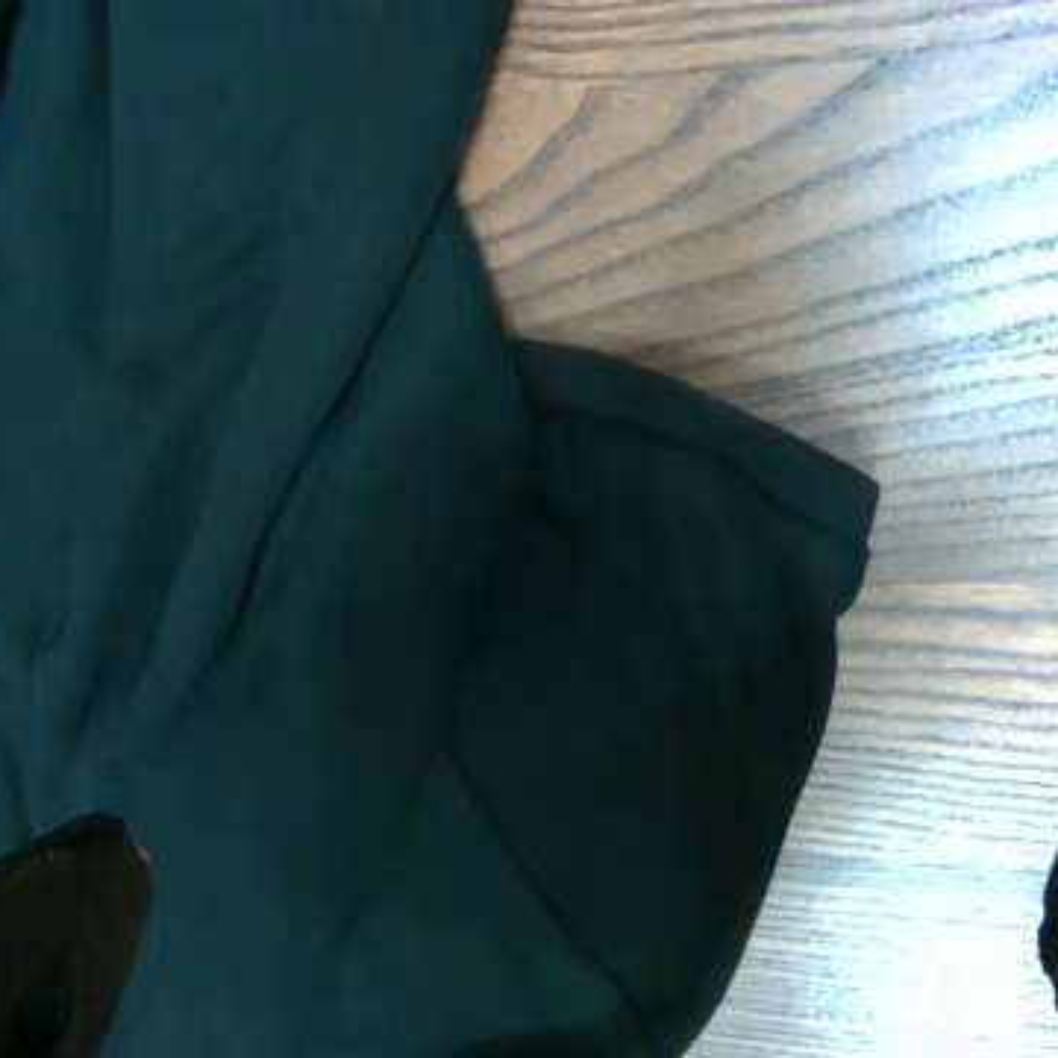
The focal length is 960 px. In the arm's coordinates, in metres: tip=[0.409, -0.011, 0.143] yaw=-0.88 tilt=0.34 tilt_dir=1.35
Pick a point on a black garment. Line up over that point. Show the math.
Black garment: at (186, 545)
Spot straight below the gripper: (718, 567)
Offset right in the picture ≈ -0.131 m
Offset up in the picture ≈ 0.003 m
Picture right, in the arm's axes = (cos(yaw), sin(yaw)) = (cos(-0.88), sin(-0.88)) = (0.637, -0.771)
Picture up, in the arm's axes = (-sin(yaw), cos(yaw)) = (0.771, 0.637)
Move = offset right × picture right + offset up × picture up = -0.131 × (0.637, -0.771) + 0.003 × (0.771, 0.637) = (-0.081, 0.103) m
Goal = tip + move = (0.409, -0.011) + (-0.081, 0.103) = (0.328, 0.092) m
Length of the move = √((-0.081)² + 0.103²) = 0.131 m
Already lined up (within 0.02 m)? 0.131 ≥ 0.02, so no
